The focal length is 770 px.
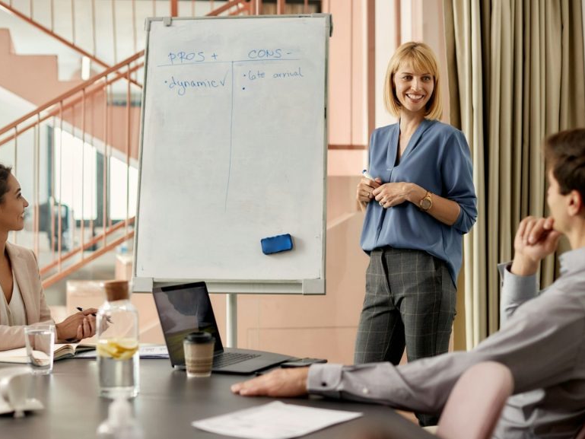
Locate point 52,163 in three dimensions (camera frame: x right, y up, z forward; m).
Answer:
(-1.65, 0.39, 5.29)

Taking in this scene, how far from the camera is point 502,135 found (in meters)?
3.32

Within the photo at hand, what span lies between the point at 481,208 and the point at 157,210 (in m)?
1.42

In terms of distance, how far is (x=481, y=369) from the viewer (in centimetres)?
125

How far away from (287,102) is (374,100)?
153 cm

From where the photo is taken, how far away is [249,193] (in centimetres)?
264

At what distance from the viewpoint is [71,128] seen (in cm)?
503

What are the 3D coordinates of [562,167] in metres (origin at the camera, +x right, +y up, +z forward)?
(0.49, 0.10, 1.42)

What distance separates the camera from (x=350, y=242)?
385cm

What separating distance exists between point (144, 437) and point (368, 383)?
16.7 inches

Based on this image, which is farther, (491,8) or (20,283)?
(491,8)

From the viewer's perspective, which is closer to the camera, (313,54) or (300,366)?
(300,366)

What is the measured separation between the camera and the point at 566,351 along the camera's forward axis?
1.33 metres

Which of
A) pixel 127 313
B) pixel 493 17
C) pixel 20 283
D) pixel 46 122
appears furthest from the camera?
pixel 46 122

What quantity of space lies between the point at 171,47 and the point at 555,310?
185 centimetres

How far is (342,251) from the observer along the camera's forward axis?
385 cm

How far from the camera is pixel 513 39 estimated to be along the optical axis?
331cm

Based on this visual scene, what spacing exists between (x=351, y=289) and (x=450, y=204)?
150 centimetres

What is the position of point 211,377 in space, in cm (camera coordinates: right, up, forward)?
(-18, -35, 169)

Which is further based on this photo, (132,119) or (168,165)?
(132,119)

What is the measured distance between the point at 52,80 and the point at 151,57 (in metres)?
3.00

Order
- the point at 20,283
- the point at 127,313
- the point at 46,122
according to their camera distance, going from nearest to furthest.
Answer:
the point at 127,313 → the point at 20,283 → the point at 46,122

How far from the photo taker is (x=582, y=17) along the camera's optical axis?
327 cm
